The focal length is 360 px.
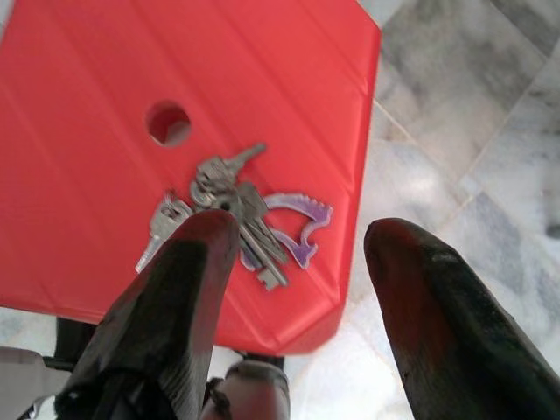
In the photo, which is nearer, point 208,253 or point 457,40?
point 208,253

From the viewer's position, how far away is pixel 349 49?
0.780 feet

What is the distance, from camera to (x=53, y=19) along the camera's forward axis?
0.802 ft

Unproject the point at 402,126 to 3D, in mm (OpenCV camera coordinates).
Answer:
(240, -154, 682)

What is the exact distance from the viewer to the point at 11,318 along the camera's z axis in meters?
0.637

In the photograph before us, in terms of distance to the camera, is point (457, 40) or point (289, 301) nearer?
point (289, 301)

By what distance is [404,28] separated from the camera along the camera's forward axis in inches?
28.28

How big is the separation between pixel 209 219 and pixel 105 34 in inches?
8.73

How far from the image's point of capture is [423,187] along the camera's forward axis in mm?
663

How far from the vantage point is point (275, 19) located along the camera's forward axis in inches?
9.53

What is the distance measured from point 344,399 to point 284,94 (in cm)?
55.6

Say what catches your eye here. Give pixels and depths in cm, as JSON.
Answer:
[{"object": "purple tag", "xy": [304, 253], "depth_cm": 20.5}]

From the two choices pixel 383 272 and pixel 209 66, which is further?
pixel 209 66

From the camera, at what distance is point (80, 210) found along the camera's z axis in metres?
0.217

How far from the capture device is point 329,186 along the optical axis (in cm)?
21.6

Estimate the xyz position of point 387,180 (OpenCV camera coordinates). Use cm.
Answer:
(20.3, -4.7, 66.5)

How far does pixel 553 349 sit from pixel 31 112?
816 mm

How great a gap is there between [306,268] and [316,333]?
0.139 ft
